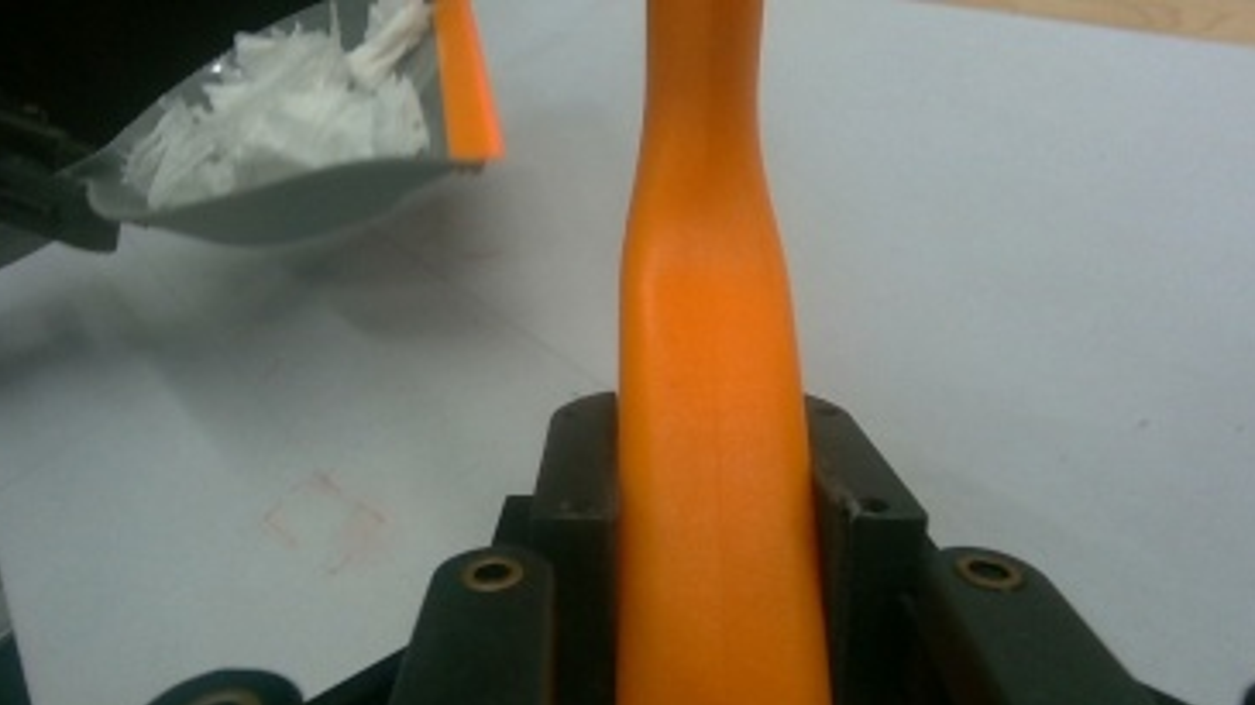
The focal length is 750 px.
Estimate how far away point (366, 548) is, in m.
0.242
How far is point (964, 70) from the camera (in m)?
0.352
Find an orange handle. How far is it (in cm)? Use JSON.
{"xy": [723, 699], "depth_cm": 7.4}
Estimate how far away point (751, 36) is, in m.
0.107
